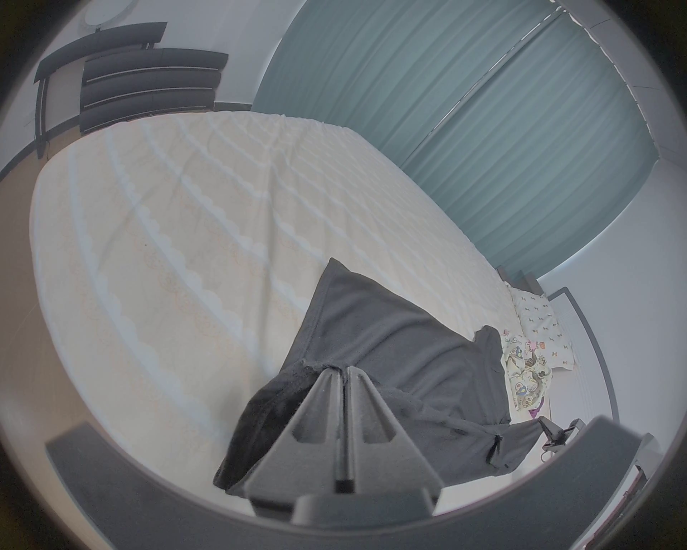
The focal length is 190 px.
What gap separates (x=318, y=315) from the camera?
21.0 centimetres

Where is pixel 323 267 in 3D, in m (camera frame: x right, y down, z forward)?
(-0.027, -0.011, 0.259)

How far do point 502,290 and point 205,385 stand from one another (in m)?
1.459

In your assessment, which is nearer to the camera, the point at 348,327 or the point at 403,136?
the point at 348,327

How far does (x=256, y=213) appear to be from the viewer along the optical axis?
23.8 cm

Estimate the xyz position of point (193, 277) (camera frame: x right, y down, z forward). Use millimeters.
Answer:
(-147, 3, 152)

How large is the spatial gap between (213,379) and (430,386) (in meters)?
0.274

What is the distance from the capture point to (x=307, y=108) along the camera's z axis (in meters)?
1.402

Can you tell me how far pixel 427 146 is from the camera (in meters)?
1.191

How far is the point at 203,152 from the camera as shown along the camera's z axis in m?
0.244

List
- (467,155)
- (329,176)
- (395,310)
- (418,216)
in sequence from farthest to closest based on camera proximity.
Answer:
(467,155)
(418,216)
(329,176)
(395,310)

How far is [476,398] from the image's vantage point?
0.960ft

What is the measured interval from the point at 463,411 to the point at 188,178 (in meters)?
0.581

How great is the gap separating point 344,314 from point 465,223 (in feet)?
5.523

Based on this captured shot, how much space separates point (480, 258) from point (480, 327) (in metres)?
0.765

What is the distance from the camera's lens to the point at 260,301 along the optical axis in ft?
0.596

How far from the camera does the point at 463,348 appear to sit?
35.3cm

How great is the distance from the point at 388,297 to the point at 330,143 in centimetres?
64.1

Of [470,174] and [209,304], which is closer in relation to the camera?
[209,304]

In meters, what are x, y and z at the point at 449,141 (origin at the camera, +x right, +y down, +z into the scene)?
(0.815, -1.013, 1.101)

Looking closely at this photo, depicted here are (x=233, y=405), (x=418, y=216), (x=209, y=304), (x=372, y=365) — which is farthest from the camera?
(x=418, y=216)

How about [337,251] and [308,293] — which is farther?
[337,251]

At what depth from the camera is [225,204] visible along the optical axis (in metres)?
0.217
